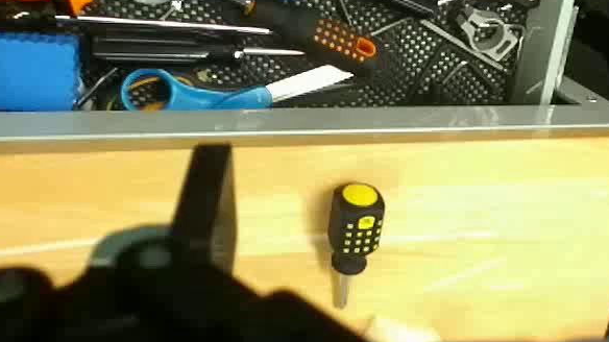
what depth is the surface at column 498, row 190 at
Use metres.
about 0.526 metres
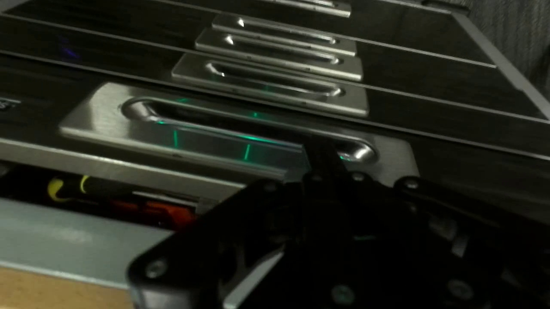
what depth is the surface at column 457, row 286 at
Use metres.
about 0.068 metres
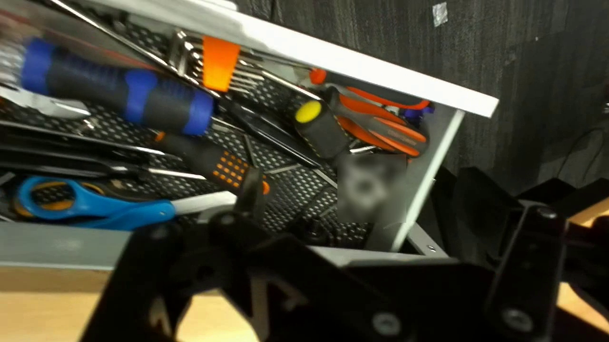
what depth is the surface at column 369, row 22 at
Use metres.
about 0.952 metres
